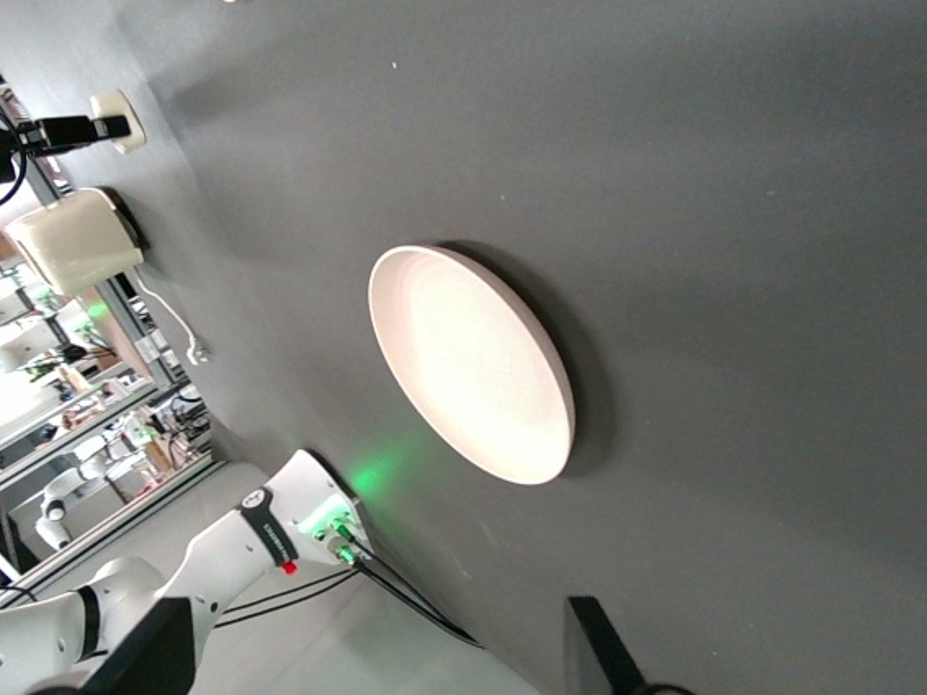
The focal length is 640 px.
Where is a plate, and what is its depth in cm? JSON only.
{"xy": [471, 355], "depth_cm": 46.5}
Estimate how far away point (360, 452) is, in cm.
80.7
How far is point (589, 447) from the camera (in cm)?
42.7
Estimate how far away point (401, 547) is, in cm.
91.4
